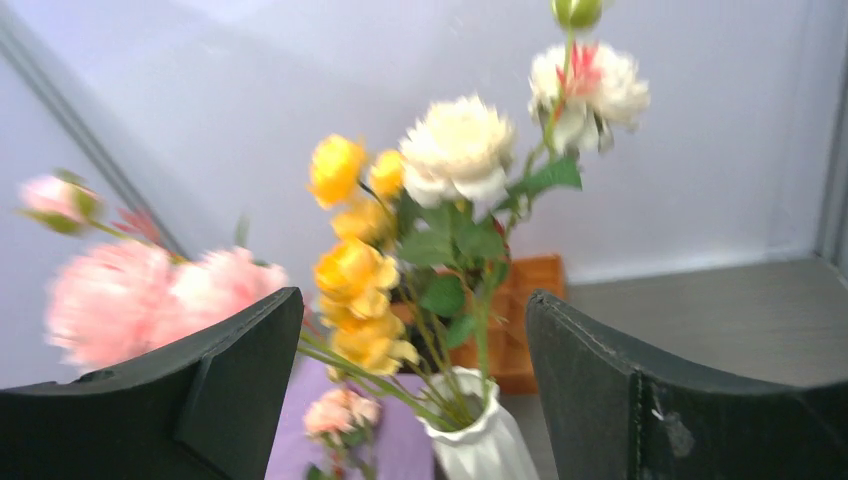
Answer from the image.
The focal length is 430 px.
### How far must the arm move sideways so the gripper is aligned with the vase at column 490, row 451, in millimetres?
Right 61 mm

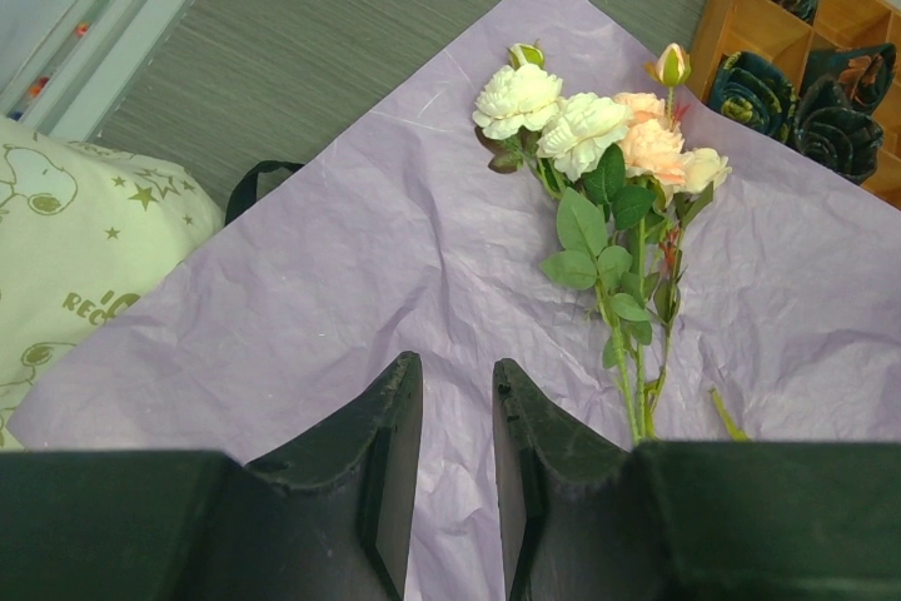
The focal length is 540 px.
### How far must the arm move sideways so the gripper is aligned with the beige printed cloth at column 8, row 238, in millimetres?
Left 203 mm

